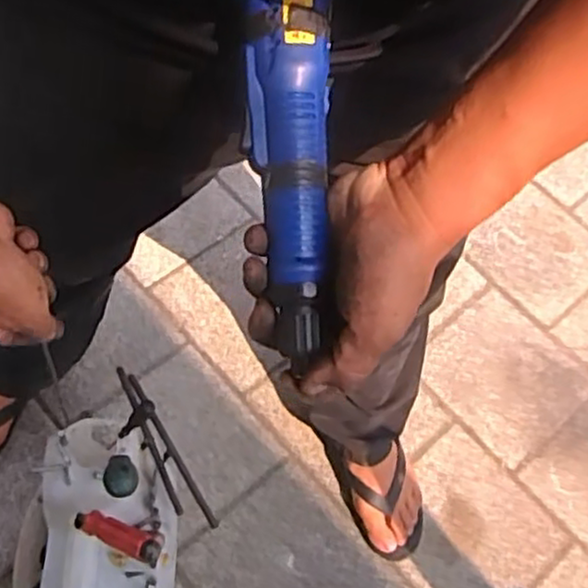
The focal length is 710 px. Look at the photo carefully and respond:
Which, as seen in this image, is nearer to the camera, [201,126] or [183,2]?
[183,2]

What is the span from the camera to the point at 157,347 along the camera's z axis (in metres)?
1.145

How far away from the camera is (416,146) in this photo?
414 millimetres

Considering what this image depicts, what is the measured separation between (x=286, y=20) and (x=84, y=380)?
0.797 metres

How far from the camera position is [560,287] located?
1.328 meters

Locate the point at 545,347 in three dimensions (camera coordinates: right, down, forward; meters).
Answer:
(0.436, 0.094, 1.268)

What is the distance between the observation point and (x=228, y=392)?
114.4cm

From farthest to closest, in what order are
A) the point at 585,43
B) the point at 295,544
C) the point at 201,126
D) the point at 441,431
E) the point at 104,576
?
the point at 441,431
the point at 295,544
the point at 104,576
the point at 201,126
the point at 585,43

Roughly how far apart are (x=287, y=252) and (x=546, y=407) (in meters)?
0.904

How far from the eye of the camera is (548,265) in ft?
4.366

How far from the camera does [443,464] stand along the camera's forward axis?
3.694 feet

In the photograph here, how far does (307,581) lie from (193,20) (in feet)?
2.634

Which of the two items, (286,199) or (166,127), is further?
(166,127)

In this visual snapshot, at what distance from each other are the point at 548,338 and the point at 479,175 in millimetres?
964

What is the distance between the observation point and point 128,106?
0.569 m

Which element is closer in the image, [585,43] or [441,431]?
[585,43]

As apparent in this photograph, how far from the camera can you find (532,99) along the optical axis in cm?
36.5

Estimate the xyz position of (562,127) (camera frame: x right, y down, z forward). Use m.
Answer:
(0.131, -0.081, 0.367)

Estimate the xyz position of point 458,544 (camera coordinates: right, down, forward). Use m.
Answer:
(0.244, 0.374, 1.062)

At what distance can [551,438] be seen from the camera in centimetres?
118.5

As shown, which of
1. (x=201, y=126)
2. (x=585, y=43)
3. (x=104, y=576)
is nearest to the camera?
(x=585, y=43)

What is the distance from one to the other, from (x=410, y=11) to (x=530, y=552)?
879 mm

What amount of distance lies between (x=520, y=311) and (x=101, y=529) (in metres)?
0.876
